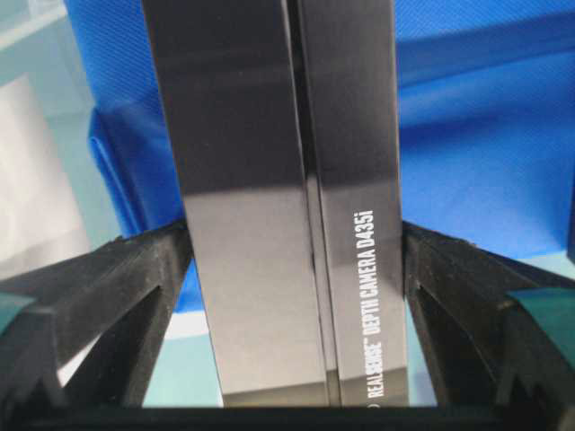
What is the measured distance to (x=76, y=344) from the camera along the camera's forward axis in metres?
0.100

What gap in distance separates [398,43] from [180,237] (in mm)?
116

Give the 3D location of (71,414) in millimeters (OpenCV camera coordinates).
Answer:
(-32, 32, 89)

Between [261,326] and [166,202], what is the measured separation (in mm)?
94

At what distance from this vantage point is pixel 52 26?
7.82 inches

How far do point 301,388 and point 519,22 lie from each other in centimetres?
15.8

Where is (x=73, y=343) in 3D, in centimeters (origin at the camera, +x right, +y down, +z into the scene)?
(-3.5, 2.3, 9.9)

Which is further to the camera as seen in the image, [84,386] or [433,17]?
[433,17]

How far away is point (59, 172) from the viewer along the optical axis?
0.568 feet

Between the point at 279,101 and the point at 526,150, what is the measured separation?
0.151 m

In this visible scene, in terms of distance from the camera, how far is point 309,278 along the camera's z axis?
150mm

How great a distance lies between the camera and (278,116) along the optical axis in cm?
13.0

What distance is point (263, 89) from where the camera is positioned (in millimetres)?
127

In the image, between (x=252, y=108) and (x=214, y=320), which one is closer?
(x=252, y=108)

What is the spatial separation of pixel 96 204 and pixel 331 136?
0.162m

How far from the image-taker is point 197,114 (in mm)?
129

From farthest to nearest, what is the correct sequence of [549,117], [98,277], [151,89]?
[549,117] → [151,89] → [98,277]

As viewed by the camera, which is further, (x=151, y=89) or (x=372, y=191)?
(x=151, y=89)

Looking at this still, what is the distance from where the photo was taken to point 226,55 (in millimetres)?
123

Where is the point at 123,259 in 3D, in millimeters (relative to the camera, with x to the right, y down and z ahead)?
(-34, 11, 124)

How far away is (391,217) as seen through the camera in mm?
144

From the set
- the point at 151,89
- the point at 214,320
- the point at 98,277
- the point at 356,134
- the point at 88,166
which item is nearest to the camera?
the point at 98,277

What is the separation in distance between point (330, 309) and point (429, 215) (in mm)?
108
